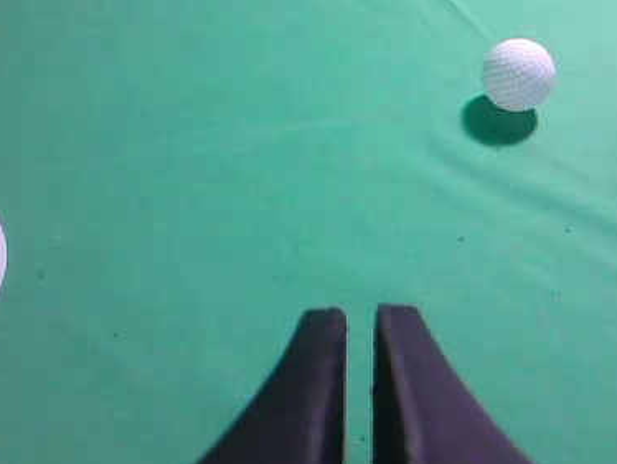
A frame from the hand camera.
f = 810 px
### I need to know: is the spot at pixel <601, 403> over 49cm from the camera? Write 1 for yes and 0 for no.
0

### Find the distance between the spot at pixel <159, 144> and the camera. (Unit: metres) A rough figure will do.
0.41m

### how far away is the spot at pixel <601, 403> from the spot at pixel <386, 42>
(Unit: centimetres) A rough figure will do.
26cm

